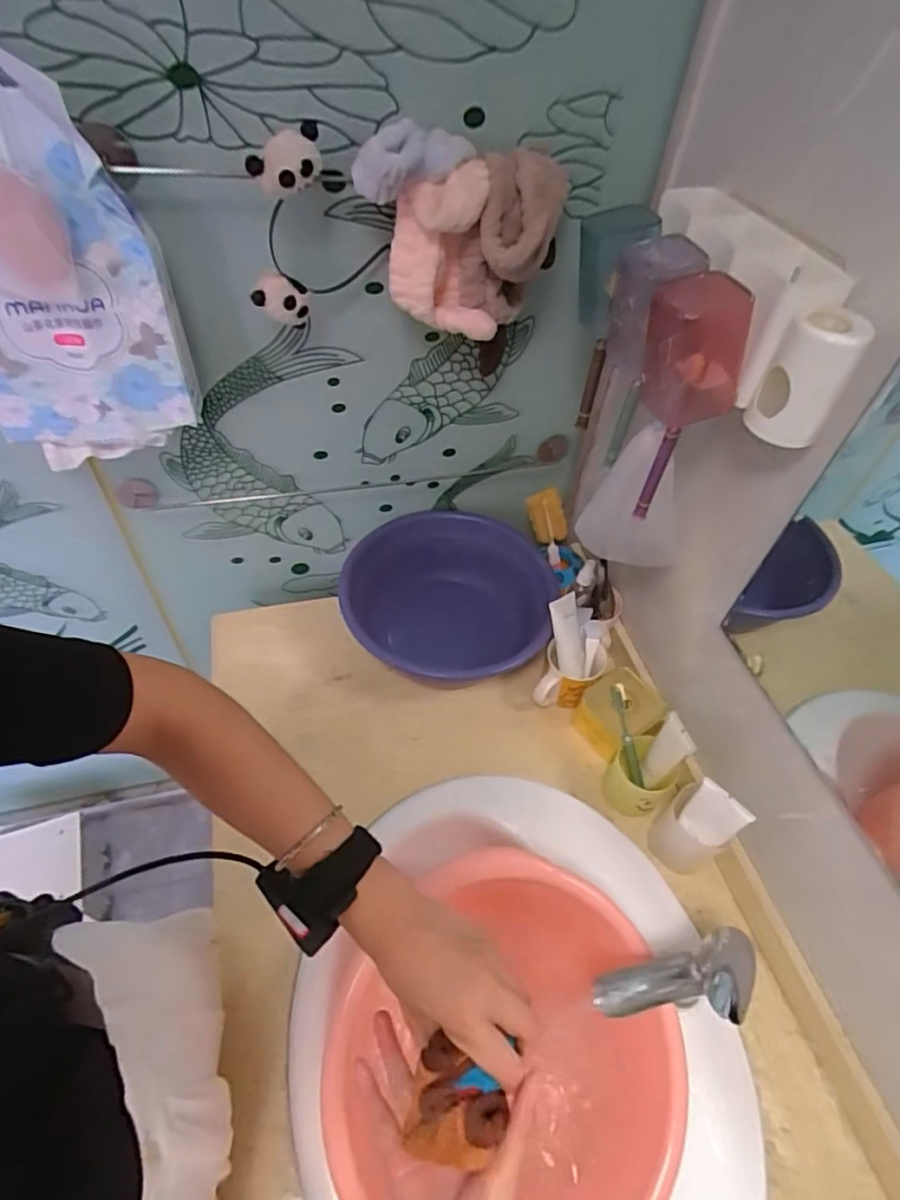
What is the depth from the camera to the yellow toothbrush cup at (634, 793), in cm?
77.8
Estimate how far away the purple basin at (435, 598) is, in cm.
95.5
